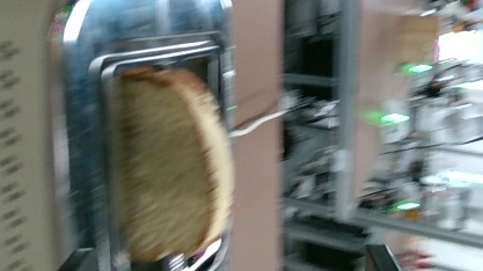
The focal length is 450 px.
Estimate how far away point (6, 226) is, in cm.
20.3
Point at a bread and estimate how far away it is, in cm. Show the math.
Position in the image: (174, 155)
Opposite edges: (174, 70), (174, 253)
Apparent size = 253 − 70 = 183 px
Actual size ≈ 9.5 cm
Distance = focal length × actual size ÷ apparent size = 450 × 9.5 ÷ 183 = 23.4 cm
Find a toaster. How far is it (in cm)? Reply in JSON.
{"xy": [12, 49], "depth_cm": 18.6}
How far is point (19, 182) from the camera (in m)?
0.195
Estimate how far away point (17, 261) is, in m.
0.204
